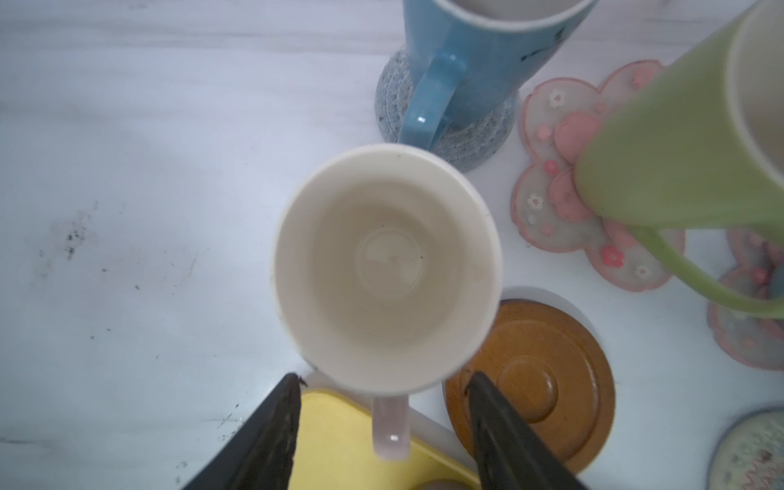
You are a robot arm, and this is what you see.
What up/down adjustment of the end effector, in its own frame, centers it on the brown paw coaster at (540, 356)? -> Down: 6.5 cm.
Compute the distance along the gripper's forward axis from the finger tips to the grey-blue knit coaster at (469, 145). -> Approximately 14.5 cm.
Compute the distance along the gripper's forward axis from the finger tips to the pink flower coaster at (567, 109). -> Approximately 15.6 cm.
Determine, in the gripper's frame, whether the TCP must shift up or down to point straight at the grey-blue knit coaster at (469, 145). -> Up.
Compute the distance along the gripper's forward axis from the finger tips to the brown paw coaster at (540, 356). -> Approximately 6.6 cm.
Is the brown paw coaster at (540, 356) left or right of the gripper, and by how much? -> Right: 10.8 cm.
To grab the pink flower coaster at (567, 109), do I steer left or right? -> Right.
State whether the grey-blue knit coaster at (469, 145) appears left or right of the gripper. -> Right.
